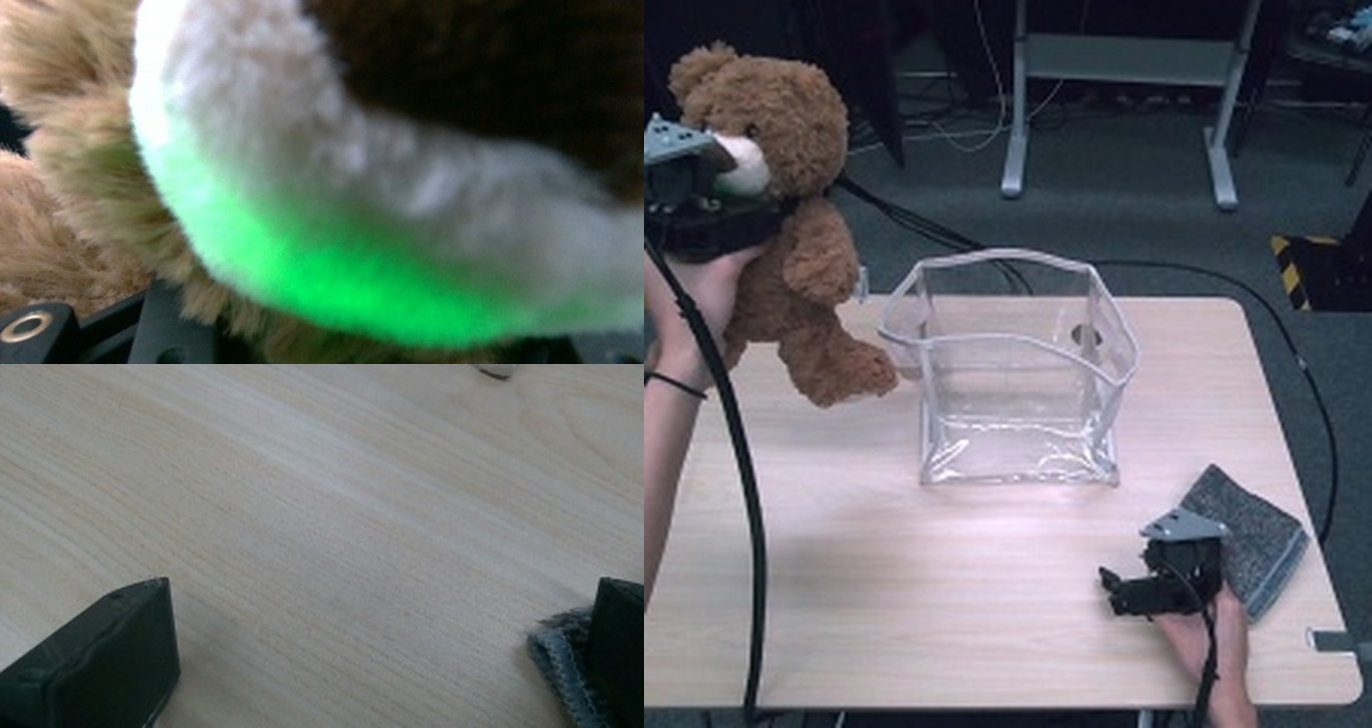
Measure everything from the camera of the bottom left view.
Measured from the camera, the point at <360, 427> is 0.134 m away.
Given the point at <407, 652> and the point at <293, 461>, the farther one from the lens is the point at <293, 461>.
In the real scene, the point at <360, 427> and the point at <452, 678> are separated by 0.078 m, point to point.
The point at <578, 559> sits 0.110 m from the camera.
